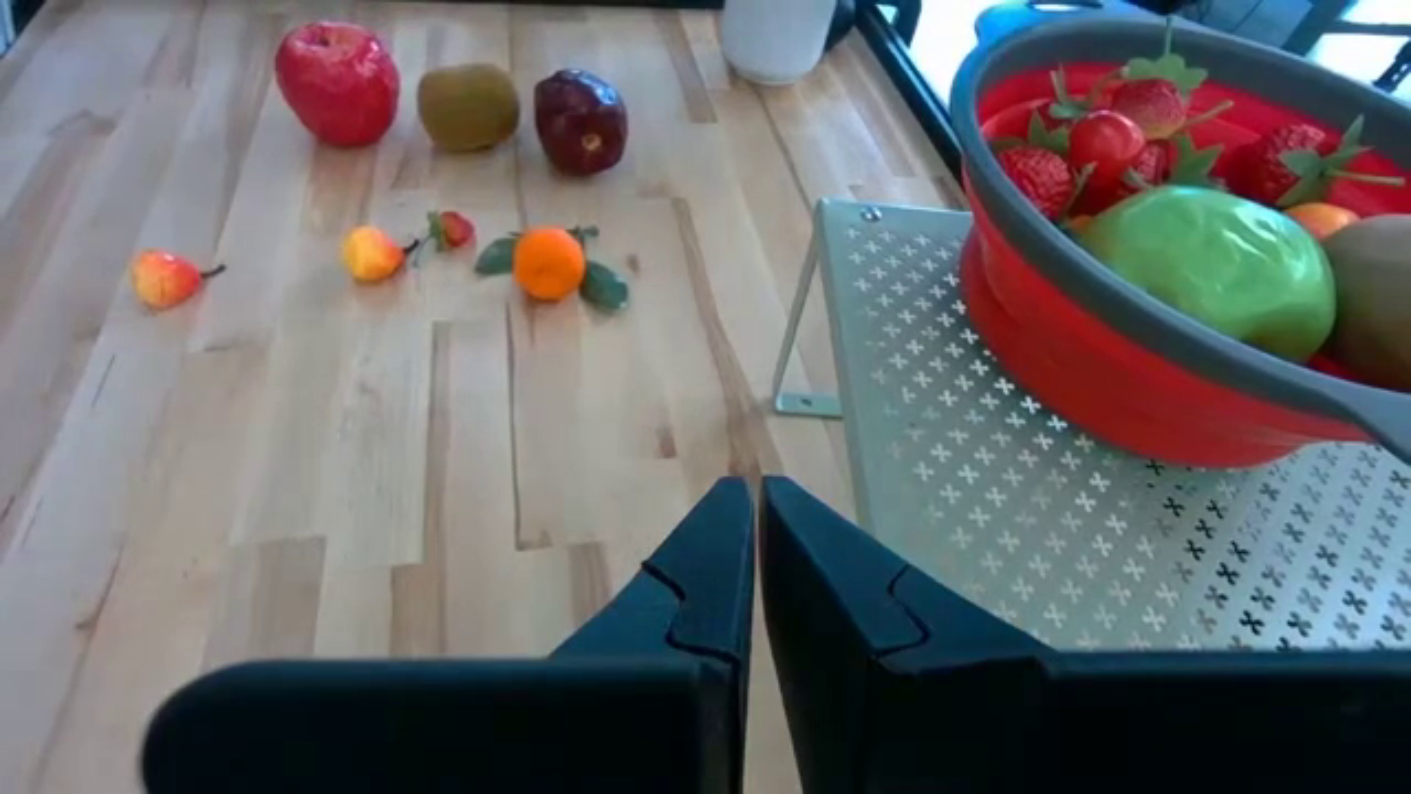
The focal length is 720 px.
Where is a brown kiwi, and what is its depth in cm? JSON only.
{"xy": [468, 100], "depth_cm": 48.7}
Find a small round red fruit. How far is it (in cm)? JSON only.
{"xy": [1105, 140], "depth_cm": 25.2}
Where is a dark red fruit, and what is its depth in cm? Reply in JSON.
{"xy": [1037, 168], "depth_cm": 24.8}
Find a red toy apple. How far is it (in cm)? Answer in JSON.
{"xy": [336, 69], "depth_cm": 47.5}
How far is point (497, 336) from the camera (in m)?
0.43
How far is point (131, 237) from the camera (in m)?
0.44
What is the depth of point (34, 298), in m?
0.40
